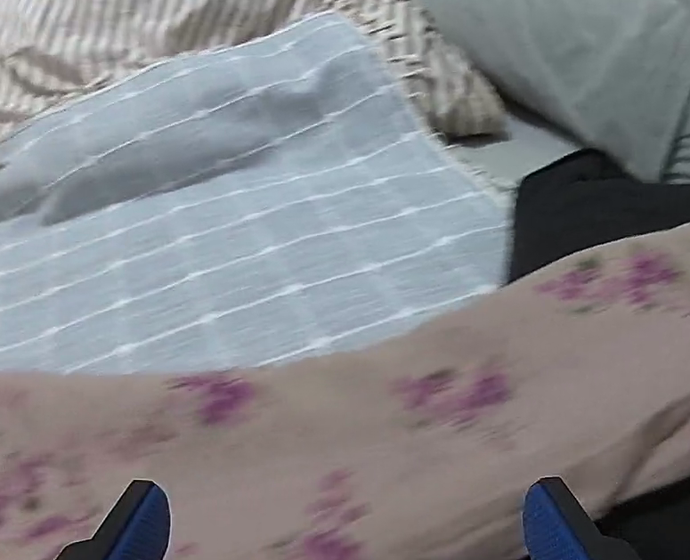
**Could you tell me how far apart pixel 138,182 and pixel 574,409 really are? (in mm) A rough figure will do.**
579

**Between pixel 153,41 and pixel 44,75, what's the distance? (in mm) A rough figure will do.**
172

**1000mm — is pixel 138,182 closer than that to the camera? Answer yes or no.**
yes

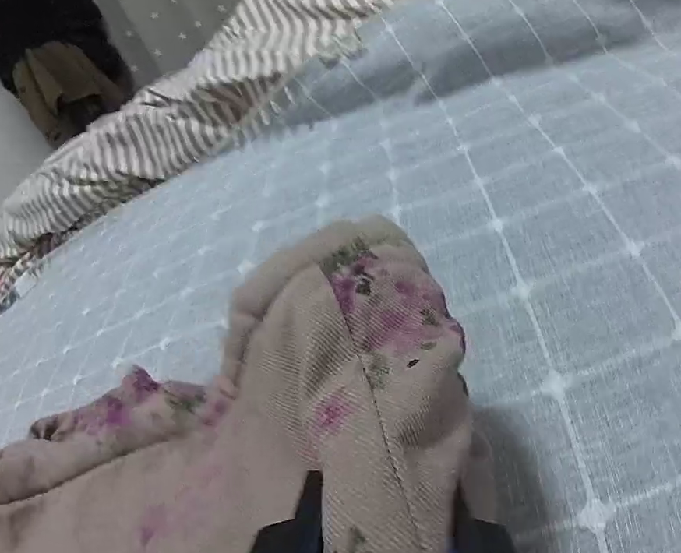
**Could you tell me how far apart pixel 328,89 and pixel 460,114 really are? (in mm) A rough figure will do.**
217

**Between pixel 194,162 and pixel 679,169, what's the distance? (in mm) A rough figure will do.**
747

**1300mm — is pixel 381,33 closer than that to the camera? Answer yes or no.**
yes

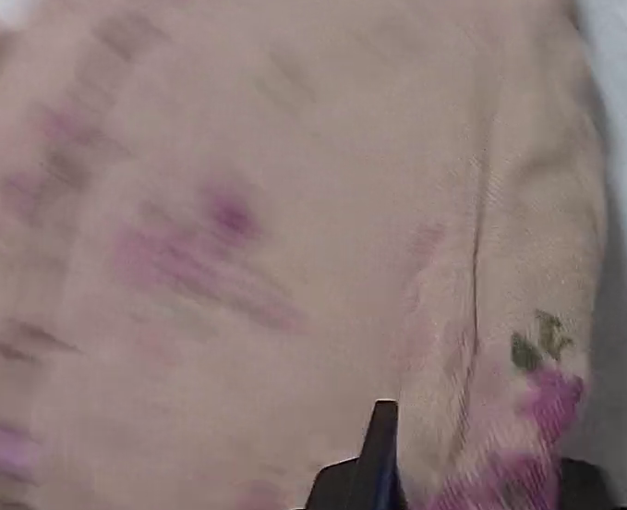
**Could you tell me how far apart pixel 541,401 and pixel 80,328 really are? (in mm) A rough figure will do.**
191

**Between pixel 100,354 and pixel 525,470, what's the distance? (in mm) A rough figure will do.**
174

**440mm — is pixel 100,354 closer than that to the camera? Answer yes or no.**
yes

